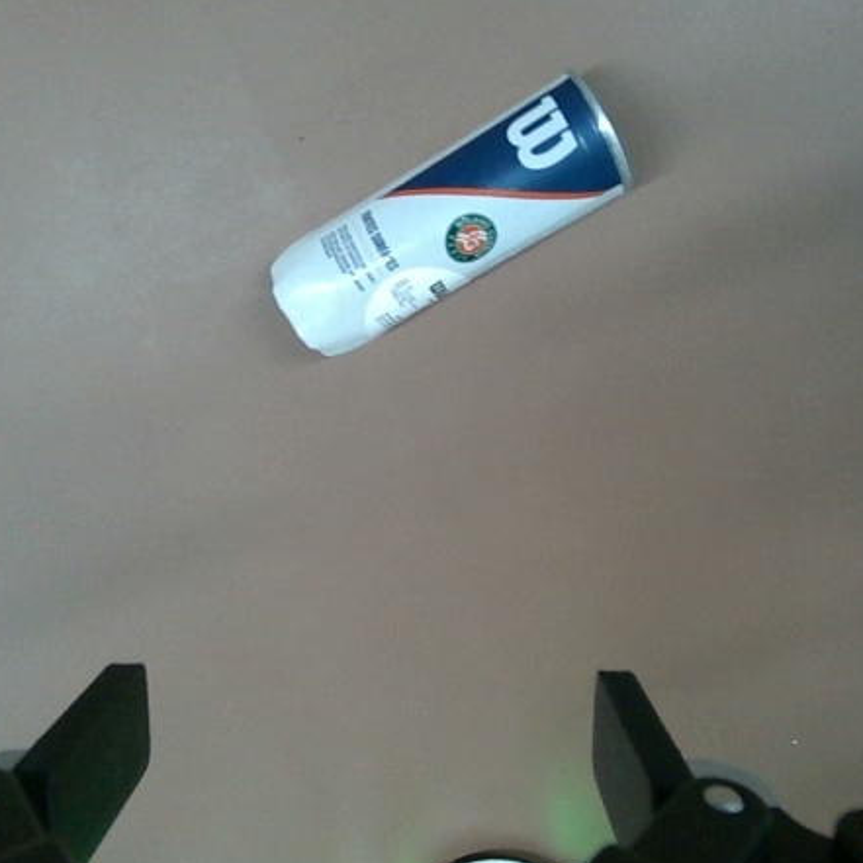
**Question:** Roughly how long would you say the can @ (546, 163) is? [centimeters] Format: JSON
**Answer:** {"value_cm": 20.8}

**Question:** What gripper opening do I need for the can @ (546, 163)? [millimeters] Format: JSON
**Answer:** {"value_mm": 69}

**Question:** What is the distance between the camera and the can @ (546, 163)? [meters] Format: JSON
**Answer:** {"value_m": 0.409}

